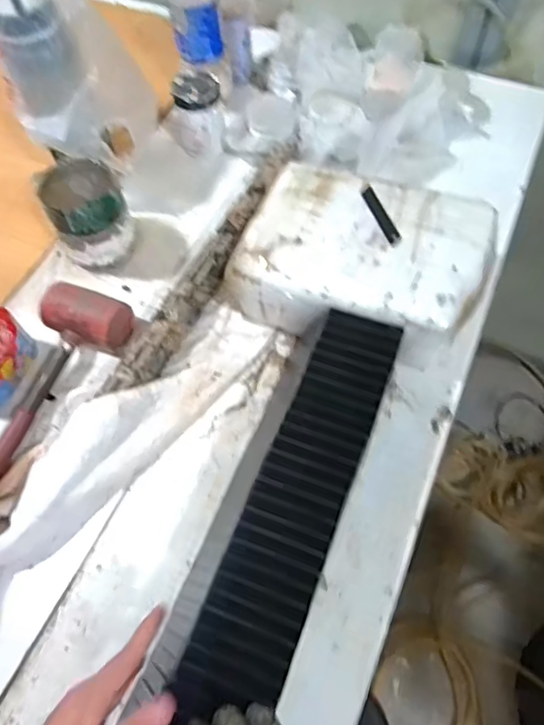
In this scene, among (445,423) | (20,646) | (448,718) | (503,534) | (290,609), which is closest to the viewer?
(290,609)

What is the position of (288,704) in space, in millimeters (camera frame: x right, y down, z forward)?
(16, 321, 501)

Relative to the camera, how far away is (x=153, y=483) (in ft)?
2.01

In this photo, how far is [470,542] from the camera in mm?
1337

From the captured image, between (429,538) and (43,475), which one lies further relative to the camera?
(429,538)

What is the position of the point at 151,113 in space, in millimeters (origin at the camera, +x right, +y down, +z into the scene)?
(-167, -346, 741)

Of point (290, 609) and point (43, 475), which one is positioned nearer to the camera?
point (290, 609)

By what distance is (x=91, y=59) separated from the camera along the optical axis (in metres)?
0.68

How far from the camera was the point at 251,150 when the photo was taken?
0.84m

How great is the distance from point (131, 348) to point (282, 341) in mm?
190

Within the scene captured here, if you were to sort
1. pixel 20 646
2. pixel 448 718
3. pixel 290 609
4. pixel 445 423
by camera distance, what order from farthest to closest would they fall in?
pixel 448 718, pixel 445 423, pixel 20 646, pixel 290 609

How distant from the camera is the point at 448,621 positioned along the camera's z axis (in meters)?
1.27

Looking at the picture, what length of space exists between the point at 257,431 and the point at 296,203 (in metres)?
0.29

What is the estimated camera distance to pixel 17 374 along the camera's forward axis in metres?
0.68

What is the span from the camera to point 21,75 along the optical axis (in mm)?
692

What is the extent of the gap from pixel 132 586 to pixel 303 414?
255 mm

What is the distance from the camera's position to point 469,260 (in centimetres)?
60.6

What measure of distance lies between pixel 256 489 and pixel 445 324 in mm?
269

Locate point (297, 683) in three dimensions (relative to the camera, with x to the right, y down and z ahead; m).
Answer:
(0.024, 0.306, 0.509)

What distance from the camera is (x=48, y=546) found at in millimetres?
578

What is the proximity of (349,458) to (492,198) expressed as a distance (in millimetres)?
507

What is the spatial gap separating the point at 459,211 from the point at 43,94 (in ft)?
1.81

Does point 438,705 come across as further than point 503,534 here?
No
